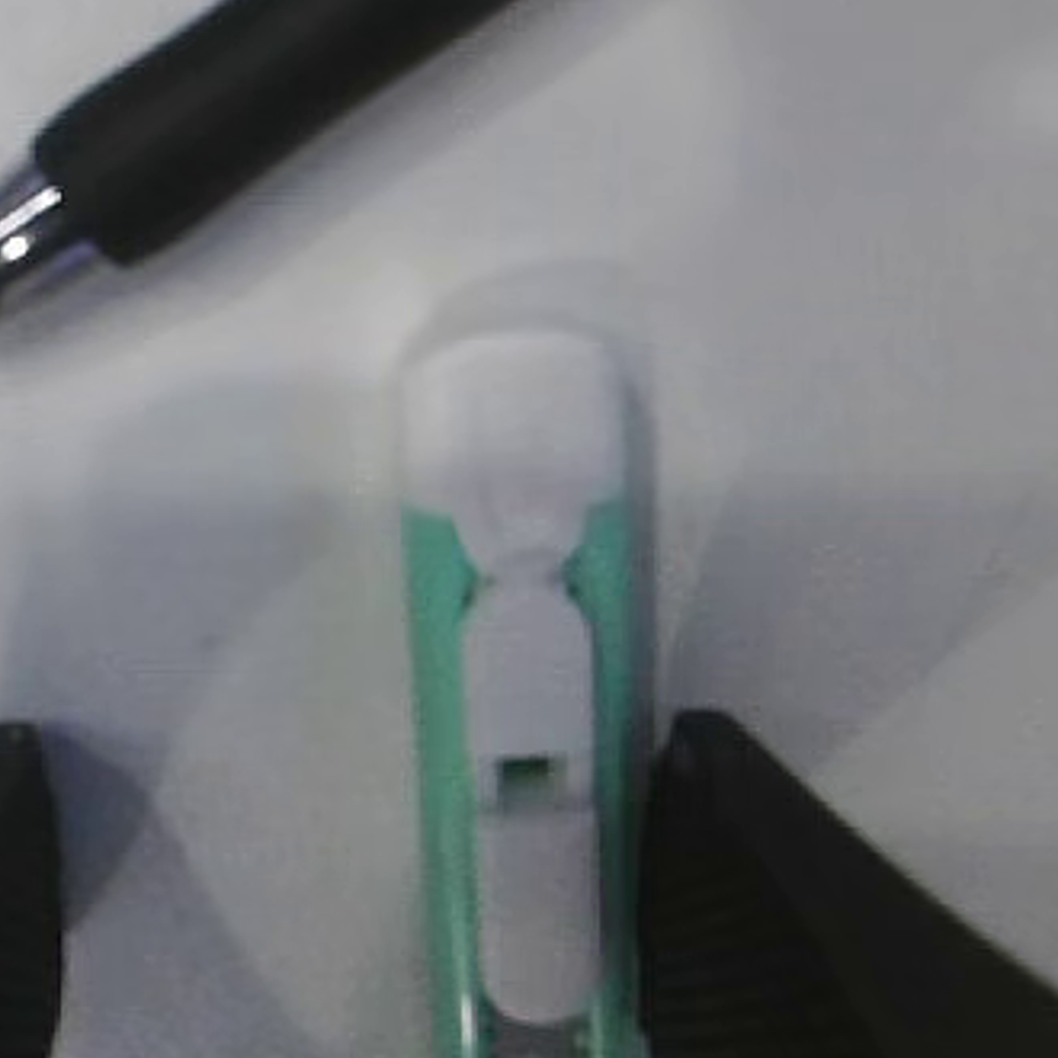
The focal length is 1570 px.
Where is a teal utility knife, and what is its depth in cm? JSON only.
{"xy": [517, 411], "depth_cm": 10.9}
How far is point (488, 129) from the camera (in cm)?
11.1
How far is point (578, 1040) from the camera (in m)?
0.120
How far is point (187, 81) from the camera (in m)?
0.101
